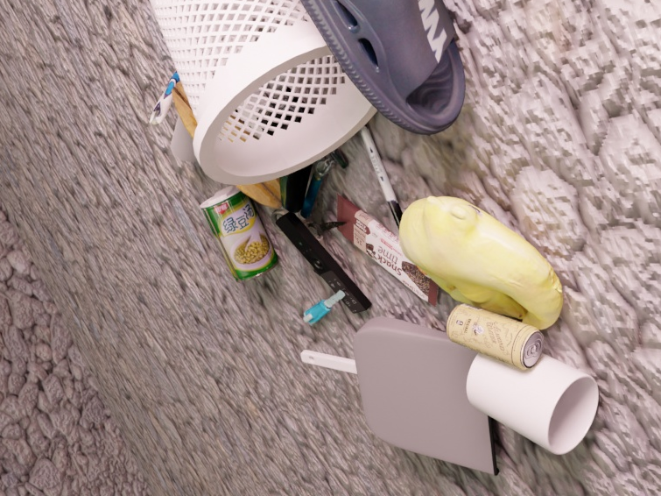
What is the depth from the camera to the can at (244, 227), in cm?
109.4
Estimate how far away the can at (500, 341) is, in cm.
71.8
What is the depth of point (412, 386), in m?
0.903
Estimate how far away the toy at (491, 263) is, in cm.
71.5
